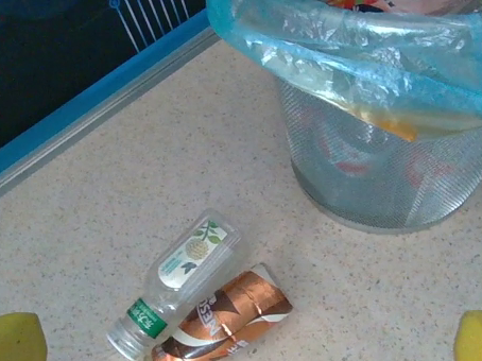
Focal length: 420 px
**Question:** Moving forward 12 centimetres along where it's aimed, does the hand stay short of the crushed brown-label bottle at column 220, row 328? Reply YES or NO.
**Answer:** YES.

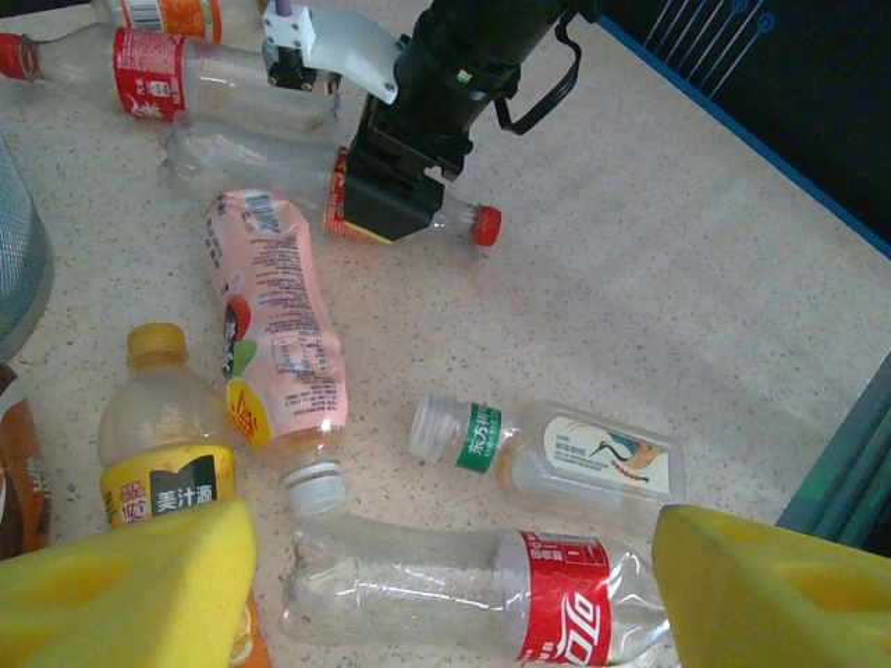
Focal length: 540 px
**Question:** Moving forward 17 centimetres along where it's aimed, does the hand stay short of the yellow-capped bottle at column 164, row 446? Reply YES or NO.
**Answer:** NO.

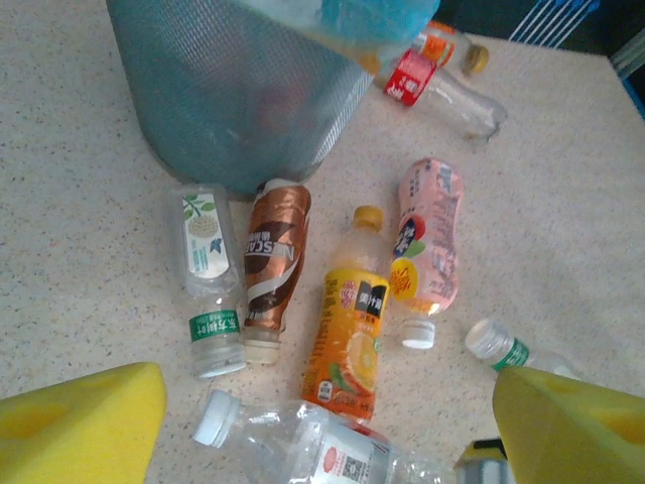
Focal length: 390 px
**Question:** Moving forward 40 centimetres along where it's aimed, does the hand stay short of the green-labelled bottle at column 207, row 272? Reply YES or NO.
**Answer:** NO.

